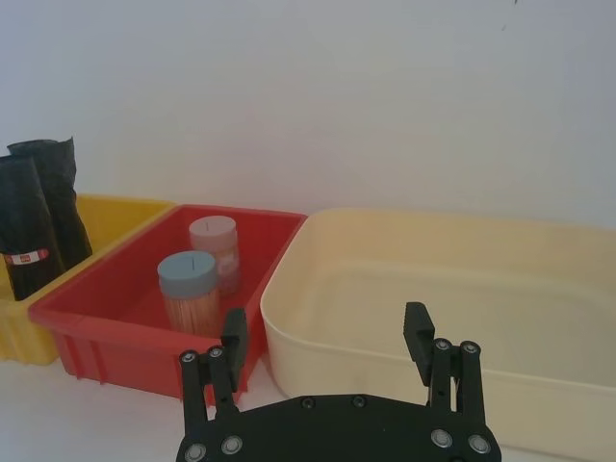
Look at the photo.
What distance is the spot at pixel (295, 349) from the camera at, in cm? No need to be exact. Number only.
26
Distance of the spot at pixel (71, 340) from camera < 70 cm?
Yep.
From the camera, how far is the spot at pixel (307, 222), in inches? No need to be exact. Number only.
17
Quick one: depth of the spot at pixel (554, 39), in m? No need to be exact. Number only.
0.37
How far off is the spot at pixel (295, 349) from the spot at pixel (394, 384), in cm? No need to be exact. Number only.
7
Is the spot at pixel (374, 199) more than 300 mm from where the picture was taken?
Yep.
